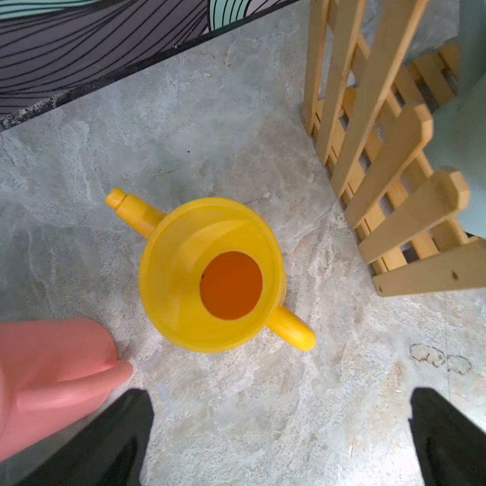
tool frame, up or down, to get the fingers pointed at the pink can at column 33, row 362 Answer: It's down in the gripper's frame.
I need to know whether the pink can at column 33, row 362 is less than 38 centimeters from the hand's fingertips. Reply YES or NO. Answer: YES.
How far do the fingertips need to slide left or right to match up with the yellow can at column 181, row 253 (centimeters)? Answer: Best guess: 6 centimeters left.
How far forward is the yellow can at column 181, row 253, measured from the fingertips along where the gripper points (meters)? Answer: Looks like 0.09 meters.
